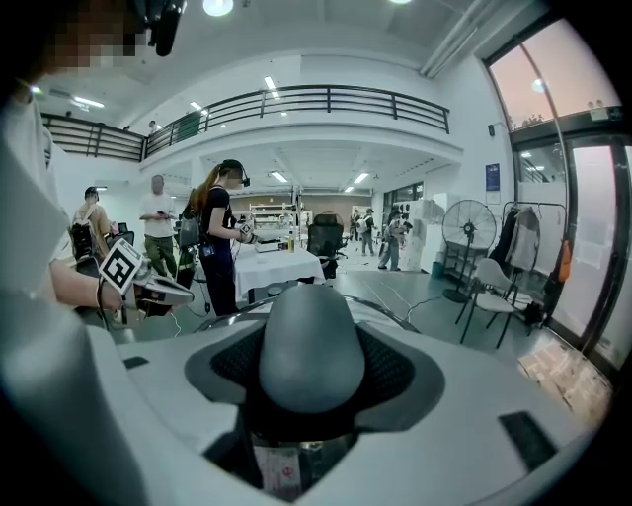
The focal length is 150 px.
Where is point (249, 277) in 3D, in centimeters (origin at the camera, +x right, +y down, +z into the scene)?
(-42.1, 17.9, 93.3)

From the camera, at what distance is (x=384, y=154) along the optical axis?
3.04 metres

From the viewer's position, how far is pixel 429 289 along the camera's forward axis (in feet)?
6.77

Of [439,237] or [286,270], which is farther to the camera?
[439,237]

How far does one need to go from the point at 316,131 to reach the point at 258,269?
2448 millimetres

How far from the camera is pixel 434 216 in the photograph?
2.72 meters

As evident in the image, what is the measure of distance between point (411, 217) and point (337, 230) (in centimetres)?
280.1

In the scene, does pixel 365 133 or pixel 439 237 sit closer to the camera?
pixel 365 133

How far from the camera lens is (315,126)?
210.3 cm

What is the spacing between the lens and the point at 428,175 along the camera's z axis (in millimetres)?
3149

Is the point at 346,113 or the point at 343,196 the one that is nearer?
the point at 346,113

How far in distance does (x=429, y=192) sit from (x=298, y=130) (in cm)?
348.4

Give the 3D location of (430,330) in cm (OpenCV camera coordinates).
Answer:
(122.0, 84.1, 121.2)

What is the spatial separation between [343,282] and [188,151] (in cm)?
416.7

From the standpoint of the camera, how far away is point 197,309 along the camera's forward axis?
1597mm

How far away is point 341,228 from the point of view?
1.91m

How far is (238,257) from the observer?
1229 millimetres
